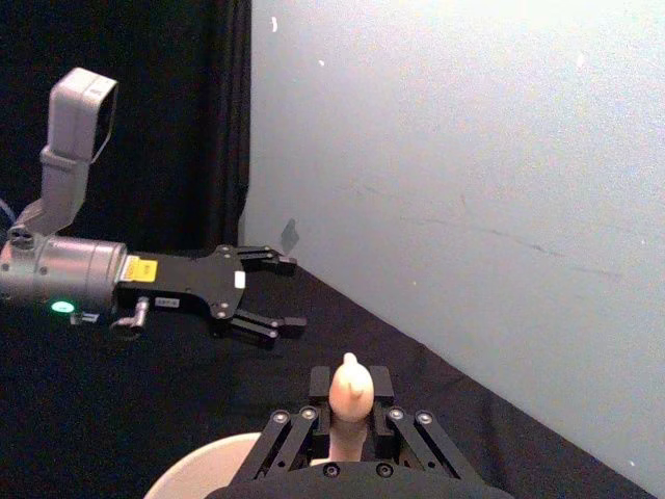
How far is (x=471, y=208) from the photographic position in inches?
19.16

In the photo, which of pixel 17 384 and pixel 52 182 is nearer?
pixel 52 182

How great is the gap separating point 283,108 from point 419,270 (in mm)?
450

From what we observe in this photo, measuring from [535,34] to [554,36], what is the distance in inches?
0.80

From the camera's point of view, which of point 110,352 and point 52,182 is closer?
point 52,182

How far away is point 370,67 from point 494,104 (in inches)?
8.74

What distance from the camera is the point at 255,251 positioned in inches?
15.27

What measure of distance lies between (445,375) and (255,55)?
75.5 centimetres

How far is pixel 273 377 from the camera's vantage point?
44.6 centimetres

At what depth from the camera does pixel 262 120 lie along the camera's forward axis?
879mm

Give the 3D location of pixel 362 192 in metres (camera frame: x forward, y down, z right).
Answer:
(0.640, -0.089, 0.049)

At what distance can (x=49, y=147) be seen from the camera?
23.3 cm

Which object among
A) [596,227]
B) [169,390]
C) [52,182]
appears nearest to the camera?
[52,182]

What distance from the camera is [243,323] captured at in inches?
12.43

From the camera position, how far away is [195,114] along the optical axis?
0.908 metres

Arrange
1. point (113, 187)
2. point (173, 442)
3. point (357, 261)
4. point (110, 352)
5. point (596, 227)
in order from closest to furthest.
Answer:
point (173, 442)
point (596, 227)
point (110, 352)
point (357, 261)
point (113, 187)

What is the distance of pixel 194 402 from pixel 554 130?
44.1 centimetres

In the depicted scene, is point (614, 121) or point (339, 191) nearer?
point (614, 121)

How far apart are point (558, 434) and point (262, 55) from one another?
2.729ft

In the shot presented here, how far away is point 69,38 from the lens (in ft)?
2.461

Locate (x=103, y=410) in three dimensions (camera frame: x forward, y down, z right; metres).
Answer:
(0.366, 0.145, -0.205)

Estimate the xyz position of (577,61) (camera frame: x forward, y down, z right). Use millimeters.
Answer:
(380, -176, 232)

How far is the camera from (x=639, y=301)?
357mm
